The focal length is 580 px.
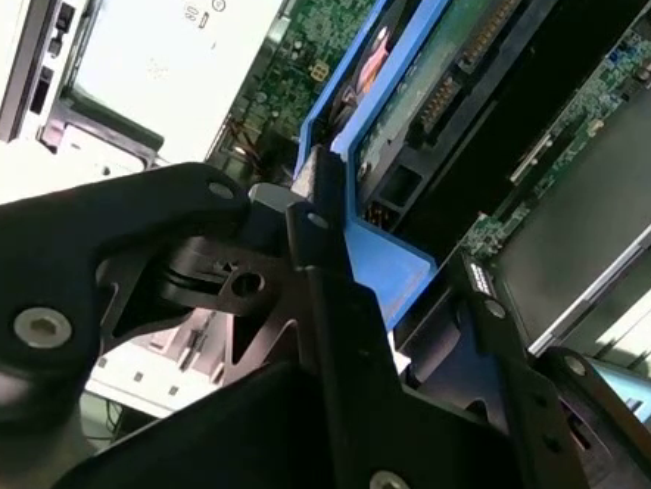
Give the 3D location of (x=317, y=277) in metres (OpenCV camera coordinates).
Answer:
(-0.001, 0.005, 0.094)

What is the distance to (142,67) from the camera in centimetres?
29.5

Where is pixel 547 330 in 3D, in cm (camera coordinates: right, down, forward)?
(13.8, 5.4, 36.0)

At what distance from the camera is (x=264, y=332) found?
0.334ft

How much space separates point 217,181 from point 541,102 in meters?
0.07

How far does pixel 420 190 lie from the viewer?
13.3cm

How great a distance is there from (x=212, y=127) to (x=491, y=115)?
21.3cm

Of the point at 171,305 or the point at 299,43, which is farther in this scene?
the point at 299,43

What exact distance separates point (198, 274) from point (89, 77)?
23.5cm

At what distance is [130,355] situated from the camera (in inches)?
23.80

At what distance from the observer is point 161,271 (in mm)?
102

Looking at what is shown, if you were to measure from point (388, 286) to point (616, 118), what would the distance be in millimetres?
378

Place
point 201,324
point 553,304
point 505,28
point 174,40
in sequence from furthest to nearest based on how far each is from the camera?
point 201,324, point 553,304, point 174,40, point 505,28

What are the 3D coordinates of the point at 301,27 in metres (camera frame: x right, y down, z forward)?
(-0.017, -0.155, 0.418)

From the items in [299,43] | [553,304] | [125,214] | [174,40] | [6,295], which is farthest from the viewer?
[299,43]

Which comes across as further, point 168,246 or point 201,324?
point 201,324

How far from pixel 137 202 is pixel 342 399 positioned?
46mm

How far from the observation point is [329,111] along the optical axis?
214 mm

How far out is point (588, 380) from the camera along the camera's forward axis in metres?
0.12

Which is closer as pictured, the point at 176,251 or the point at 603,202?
the point at 176,251

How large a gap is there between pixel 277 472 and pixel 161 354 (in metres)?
0.55

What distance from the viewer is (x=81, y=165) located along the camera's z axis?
0.31 m

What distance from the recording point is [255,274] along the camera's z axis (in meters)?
0.11
